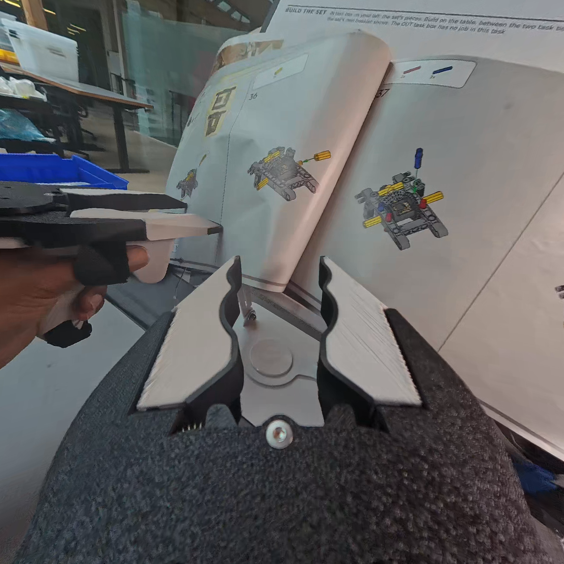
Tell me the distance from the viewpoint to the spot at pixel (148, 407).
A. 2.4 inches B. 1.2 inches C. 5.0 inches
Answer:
A. 2.4 inches
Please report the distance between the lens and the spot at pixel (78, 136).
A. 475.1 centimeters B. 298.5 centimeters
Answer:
B. 298.5 centimeters
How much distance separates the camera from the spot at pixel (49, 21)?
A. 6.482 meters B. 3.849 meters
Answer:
B. 3.849 meters
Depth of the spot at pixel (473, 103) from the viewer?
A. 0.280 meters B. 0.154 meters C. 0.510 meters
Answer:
B. 0.154 meters
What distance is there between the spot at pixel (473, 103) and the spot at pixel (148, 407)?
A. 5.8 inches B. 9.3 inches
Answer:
B. 9.3 inches
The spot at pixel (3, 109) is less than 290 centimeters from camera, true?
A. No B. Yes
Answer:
B. Yes
